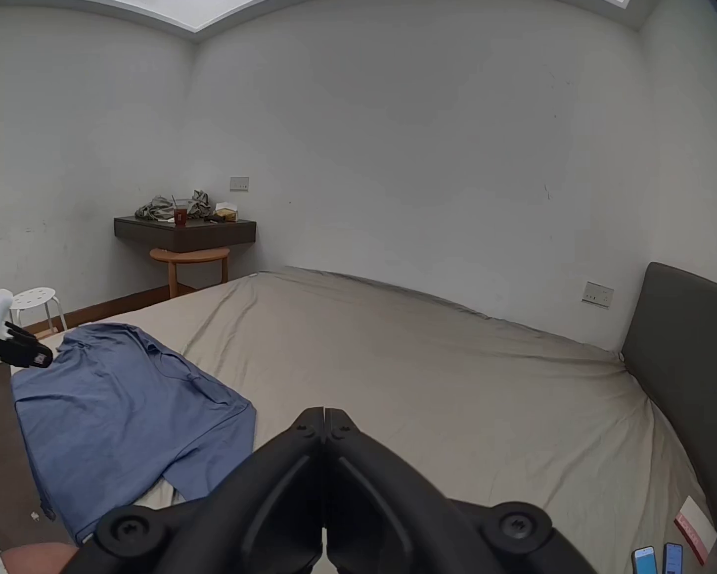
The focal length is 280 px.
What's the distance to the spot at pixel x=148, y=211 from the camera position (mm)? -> about 1413 millimeters
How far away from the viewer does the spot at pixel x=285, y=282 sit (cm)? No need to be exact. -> about 134 centimeters
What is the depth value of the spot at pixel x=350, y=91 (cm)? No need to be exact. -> about 131 centimeters
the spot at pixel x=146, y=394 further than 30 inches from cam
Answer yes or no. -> no
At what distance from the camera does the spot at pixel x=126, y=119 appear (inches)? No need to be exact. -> about 52 inches
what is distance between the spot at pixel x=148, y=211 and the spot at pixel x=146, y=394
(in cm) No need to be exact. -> about 150 centimeters
